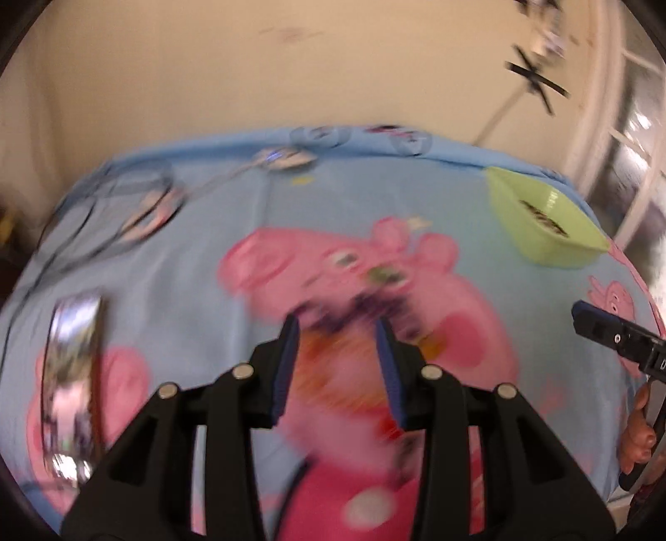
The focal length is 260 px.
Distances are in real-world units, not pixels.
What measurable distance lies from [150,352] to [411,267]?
0.220 meters

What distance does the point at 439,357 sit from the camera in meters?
0.158

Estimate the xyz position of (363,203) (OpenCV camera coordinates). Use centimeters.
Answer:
(3.5, -7.7, 28.5)

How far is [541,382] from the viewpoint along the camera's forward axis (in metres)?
0.138

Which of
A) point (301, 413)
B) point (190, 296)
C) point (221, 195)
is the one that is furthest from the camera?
point (221, 195)

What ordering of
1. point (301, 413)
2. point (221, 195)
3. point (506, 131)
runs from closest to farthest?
point (301, 413), point (221, 195), point (506, 131)

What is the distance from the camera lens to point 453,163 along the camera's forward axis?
1.359 ft

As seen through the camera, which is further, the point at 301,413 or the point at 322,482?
the point at 301,413

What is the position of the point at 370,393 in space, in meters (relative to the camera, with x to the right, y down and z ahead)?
(0.023, 0.074, 0.141)

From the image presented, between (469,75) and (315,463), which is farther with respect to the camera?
(469,75)

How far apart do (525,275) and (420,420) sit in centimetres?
24.0

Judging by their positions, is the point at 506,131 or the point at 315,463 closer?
the point at 315,463

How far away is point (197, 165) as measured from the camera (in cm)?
34.5

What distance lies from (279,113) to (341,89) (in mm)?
107

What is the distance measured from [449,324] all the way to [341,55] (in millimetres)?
400

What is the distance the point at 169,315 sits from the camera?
166mm

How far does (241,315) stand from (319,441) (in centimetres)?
10.1

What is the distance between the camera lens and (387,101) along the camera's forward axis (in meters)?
0.361

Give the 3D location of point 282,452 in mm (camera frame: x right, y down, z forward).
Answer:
(-28, 100, 113)

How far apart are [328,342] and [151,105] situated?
1.522ft

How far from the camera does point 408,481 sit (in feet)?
0.337

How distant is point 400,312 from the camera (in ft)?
0.603

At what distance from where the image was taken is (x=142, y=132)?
0.315 meters
